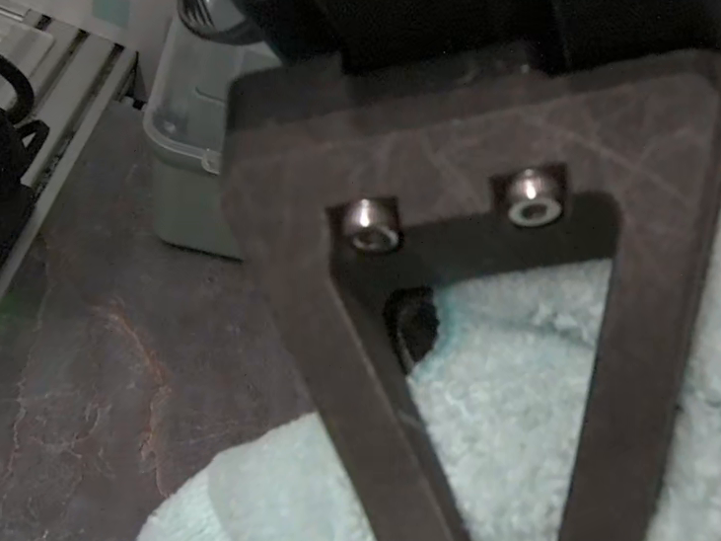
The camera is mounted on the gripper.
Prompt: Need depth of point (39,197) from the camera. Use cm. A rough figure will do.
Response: Somewhere near 63 cm.

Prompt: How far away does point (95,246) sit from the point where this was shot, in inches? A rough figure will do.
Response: Around 24 in.

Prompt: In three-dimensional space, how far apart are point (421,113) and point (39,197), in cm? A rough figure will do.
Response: Approximately 59 cm.

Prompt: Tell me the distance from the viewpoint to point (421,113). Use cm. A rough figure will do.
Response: Roughly 9 cm from the viewpoint.

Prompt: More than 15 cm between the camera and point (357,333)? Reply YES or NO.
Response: NO

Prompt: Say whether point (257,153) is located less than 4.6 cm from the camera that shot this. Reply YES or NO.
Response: NO

